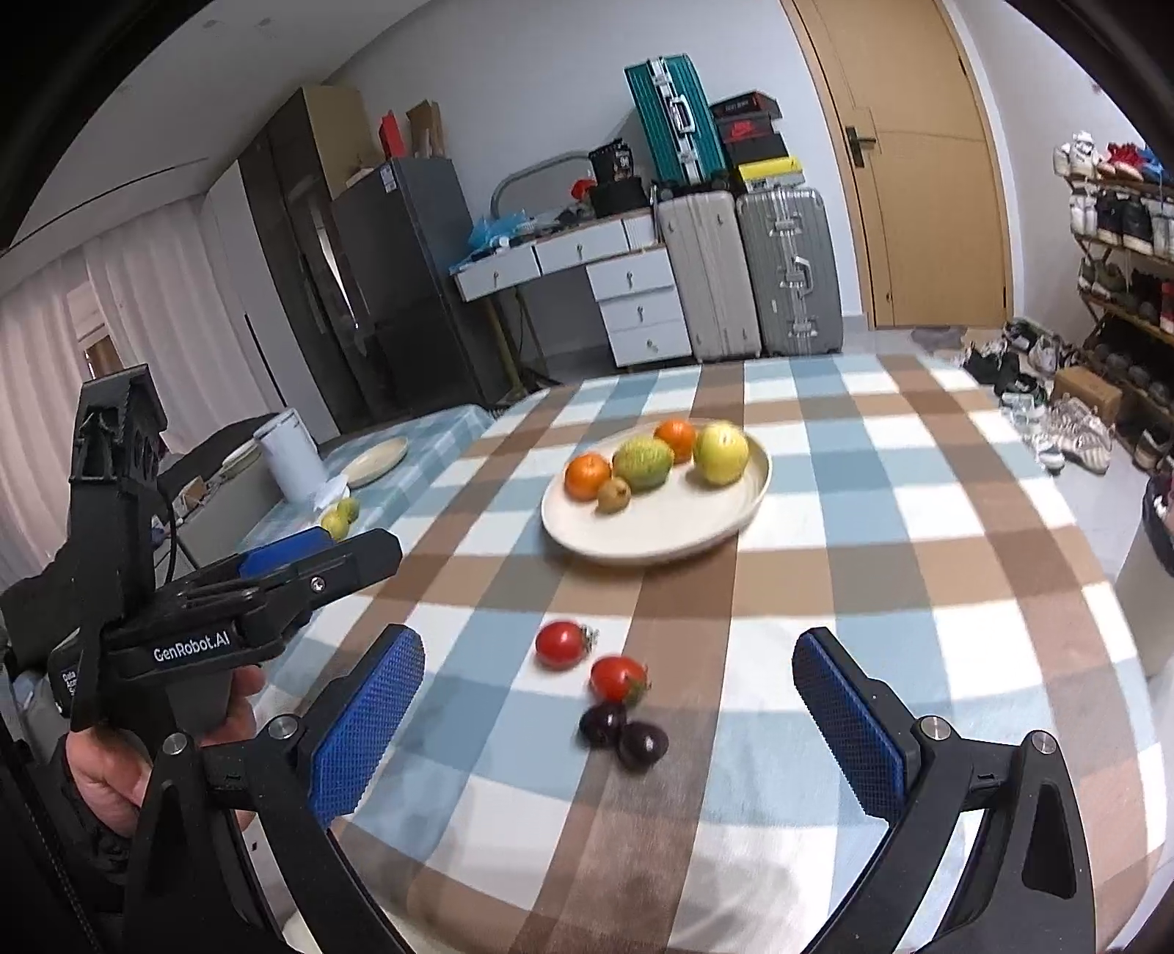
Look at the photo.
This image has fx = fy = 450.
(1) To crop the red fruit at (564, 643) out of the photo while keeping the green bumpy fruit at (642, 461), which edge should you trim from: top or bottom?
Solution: bottom
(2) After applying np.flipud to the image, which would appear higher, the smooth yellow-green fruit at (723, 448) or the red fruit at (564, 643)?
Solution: the red fruit
